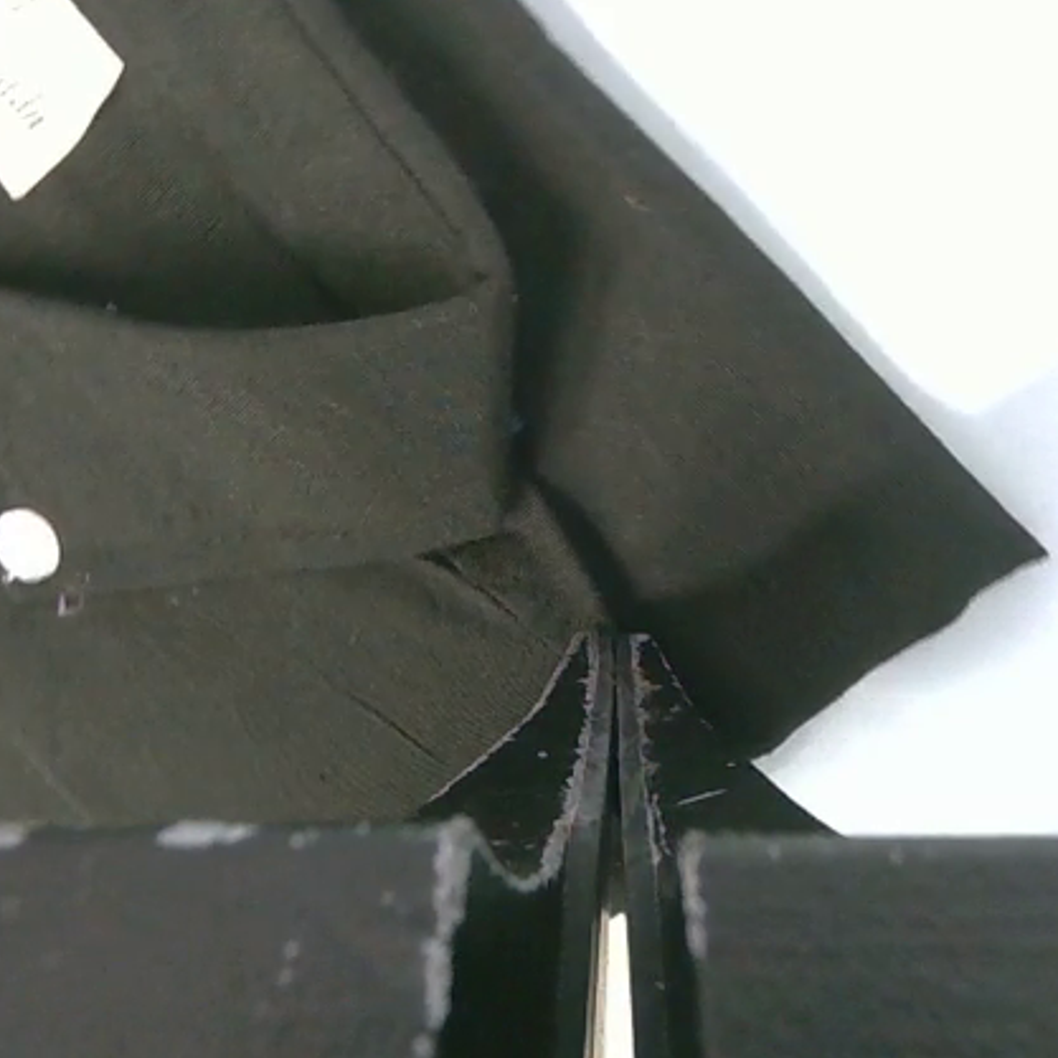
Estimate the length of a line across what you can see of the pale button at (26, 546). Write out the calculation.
Real size ≈ 1.4 cm
Edges: (26, 511), (26, 582)
Size in the image = 582 - 511 = 71 px
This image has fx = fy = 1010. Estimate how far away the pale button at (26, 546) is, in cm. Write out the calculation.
Depth = focal length × real size / size in the image = 1010 × 1.4 / 71 = 19.9 cm
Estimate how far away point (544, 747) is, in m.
0.100
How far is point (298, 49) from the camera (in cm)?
14.3
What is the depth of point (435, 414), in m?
0.143
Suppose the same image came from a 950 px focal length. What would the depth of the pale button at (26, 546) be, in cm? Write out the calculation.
Depth = focal length × real size / size in the image = 950 × 1.4 / 71 = 18.7 cm
